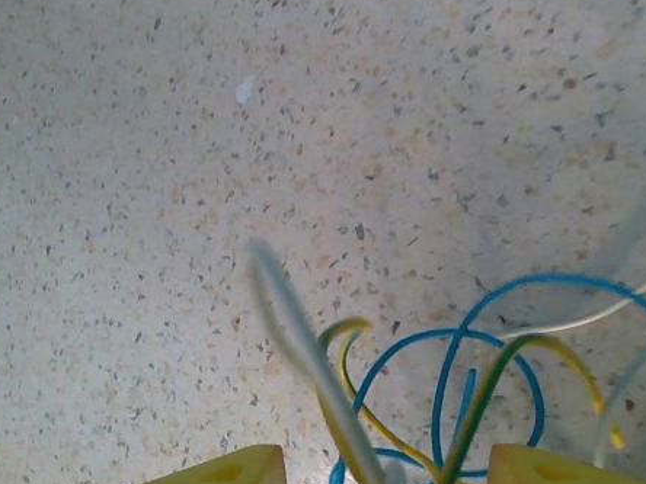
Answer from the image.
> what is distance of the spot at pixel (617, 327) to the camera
around 11.9 cm
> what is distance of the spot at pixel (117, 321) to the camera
around 21.7 cm
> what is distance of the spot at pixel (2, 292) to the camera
around 26.7 cm
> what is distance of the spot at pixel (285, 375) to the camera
around 16.8 cm
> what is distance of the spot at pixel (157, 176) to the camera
around 21.9 cm
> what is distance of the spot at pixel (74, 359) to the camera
around 22.7 cm
